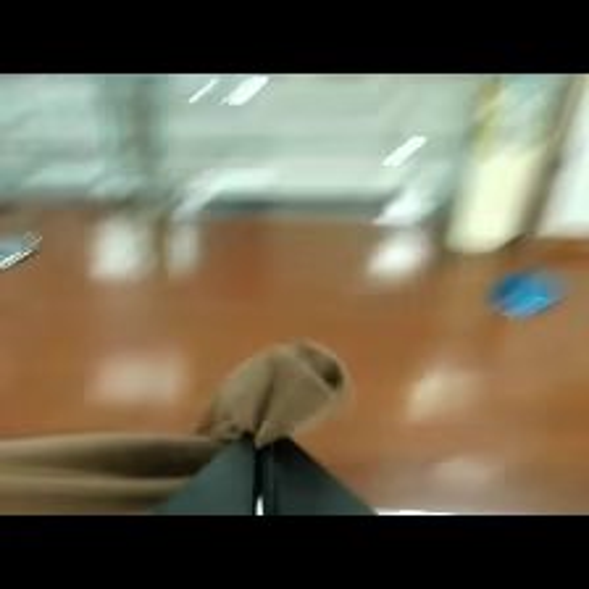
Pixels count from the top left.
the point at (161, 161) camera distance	110.7cm
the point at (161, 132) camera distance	107.9cm
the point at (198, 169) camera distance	111.8cm
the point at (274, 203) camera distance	113.3cm
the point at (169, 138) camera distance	108.4cm
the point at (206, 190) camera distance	113.2cm
